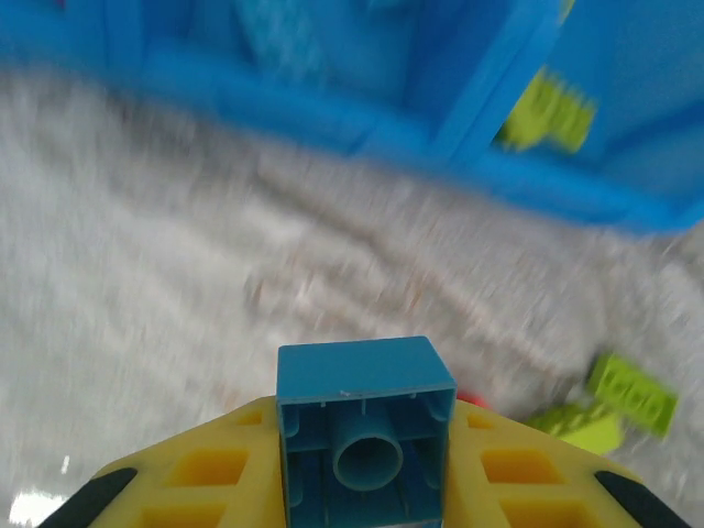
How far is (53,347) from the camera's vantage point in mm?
203

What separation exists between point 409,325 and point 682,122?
0.651ft

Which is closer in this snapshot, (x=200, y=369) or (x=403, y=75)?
(x=200, y=369)

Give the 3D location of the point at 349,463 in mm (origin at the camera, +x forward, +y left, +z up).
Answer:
(82, 2, -38)

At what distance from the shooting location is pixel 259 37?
22.1 centimetres

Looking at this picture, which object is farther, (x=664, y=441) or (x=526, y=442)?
(x=664, y=441)

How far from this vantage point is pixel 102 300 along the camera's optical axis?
8.30 inches

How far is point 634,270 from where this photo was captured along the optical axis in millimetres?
306

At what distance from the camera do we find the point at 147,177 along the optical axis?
222 millimetres

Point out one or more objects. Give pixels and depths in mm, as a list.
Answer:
- blue brick [365,425]: 75 mm

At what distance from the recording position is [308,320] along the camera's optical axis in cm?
23.8

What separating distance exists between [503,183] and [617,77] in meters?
0.162

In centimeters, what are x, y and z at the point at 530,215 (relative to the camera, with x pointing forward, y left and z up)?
(28.5, -11.5, 3.3)

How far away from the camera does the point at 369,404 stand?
0.259ft

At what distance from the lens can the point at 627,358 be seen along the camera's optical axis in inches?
11.69

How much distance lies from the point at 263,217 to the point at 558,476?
0.660ft

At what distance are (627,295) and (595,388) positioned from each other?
0.246ft

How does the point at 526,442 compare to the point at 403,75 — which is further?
the point at 403,75
